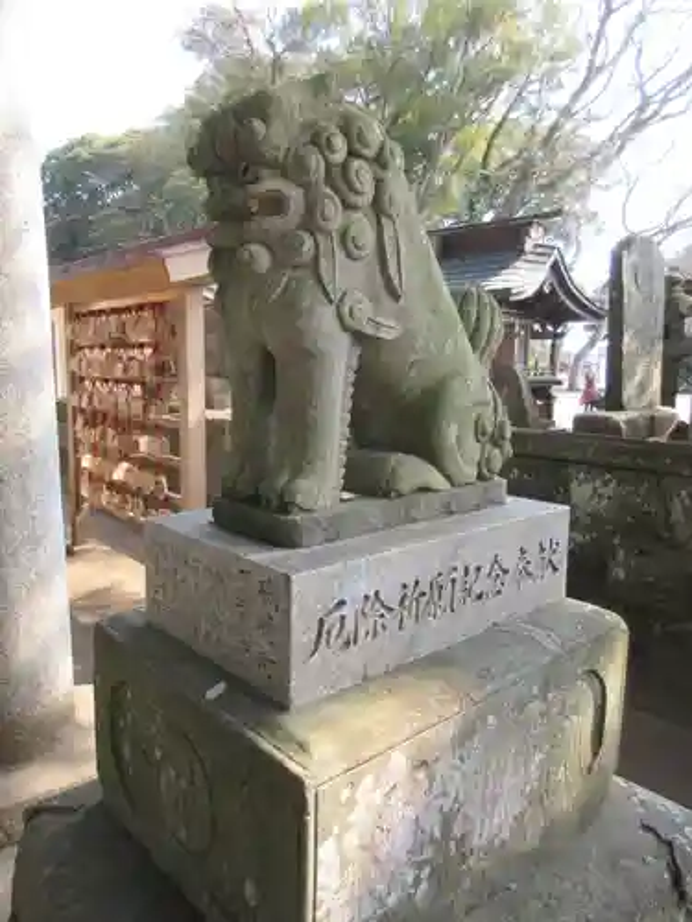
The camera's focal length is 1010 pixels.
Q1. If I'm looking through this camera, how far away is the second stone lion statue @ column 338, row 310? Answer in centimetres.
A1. Roughly 191.1 cm.

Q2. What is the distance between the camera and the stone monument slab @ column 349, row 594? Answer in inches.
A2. Roughly 72.5 in.

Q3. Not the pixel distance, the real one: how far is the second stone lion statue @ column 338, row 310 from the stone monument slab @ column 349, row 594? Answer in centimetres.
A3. Roughly 53.3 cm.

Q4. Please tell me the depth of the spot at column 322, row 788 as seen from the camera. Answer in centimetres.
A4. Roughly 165.7 cm.

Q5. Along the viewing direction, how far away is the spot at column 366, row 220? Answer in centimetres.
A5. Roughly 193.5 cm.

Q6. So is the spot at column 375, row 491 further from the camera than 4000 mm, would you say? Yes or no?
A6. No.

